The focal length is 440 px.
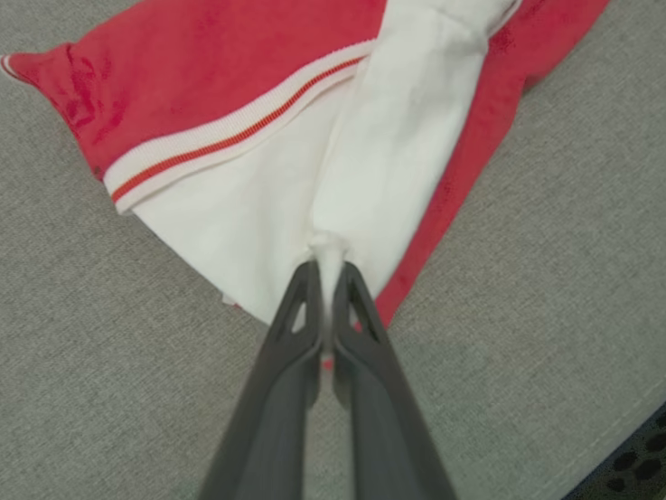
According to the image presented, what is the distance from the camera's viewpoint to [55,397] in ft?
0.562

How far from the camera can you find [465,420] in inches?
7.13

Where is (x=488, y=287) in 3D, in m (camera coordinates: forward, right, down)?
(0.188, 0.065, 0.016)

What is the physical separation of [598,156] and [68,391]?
24.6 cm

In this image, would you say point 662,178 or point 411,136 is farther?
point 662,178

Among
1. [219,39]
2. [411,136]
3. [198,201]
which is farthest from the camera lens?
[219,39]

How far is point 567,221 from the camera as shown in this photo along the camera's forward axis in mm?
194

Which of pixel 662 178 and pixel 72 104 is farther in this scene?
pixel 662 178

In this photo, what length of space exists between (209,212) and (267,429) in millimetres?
108

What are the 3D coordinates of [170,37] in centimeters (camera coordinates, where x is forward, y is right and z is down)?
(17.7, -6.6, -8.7)

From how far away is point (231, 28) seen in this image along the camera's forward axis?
183 millimetres

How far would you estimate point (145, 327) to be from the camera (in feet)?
0.582

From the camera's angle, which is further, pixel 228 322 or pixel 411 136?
pixel 228 322

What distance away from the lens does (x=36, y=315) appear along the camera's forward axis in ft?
0.583

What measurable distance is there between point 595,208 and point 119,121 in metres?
0.202

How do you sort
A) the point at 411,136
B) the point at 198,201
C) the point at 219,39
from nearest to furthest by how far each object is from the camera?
the point at 411,136, the point at 198,201, the point at 219,39

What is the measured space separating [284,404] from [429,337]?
0.409 ft

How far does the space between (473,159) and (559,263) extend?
5.8 centimetres

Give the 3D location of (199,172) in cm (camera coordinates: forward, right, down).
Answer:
(16.3, -5.0, -2.9)

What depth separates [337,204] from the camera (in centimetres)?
12.6

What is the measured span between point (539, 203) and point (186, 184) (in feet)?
0.481

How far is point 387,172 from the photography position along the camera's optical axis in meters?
0.131

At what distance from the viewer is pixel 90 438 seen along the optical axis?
169 mm
